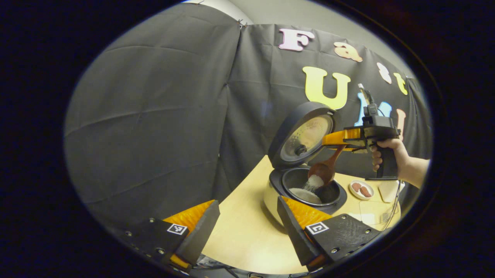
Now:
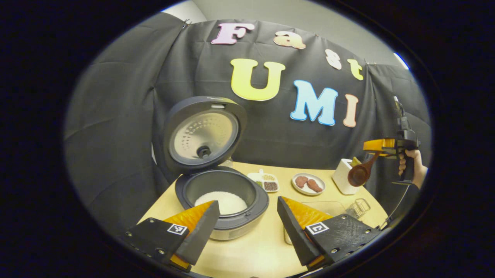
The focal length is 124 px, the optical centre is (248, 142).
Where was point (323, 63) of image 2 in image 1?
[378, 77]
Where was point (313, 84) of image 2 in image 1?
[373, 97]
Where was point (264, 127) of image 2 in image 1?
hidden
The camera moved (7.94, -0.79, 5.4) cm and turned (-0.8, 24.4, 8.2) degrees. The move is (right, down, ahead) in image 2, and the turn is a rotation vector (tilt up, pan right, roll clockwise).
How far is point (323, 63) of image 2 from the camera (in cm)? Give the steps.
Same point in image 1: (378, 77)
Lens distortion: too large to triangulate
Depth by eye: about 48.3 cm
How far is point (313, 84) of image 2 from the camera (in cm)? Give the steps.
Same point in image 1: (373, 97)
Lens distortion: too large to triangulate
Depth by eye: about 53.3 cm
